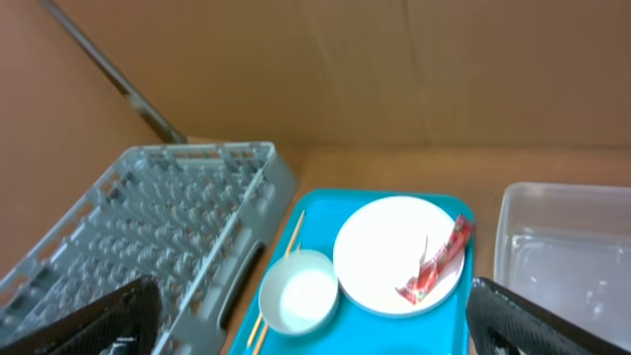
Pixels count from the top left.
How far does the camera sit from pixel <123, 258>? 663 mm
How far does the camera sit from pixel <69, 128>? 846 mm
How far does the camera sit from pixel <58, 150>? 826 mm
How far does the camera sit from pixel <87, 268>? 679 mm
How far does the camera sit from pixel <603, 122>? 453 mm
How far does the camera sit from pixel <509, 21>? 399 mm
